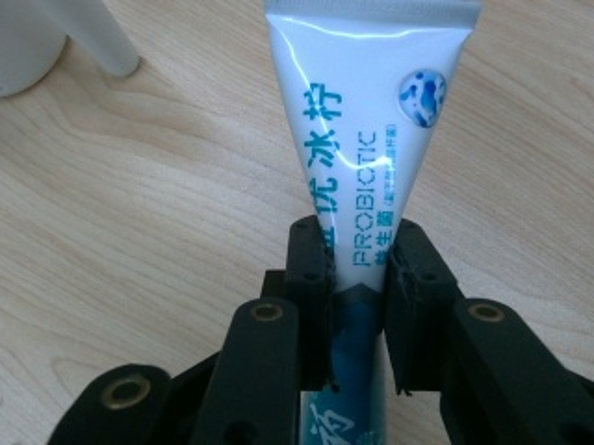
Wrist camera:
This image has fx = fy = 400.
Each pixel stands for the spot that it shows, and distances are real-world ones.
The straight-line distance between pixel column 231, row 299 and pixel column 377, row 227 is 10.5 cm.
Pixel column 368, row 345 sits 9.1 cm from the camera.
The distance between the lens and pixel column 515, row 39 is 18.2 cm.
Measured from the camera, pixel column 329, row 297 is 8.1 cm away.
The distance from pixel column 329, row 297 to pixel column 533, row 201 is 13.2 cm.
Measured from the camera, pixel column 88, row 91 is 19.8 cm away.
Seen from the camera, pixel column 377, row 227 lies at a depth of 8.4 cm.
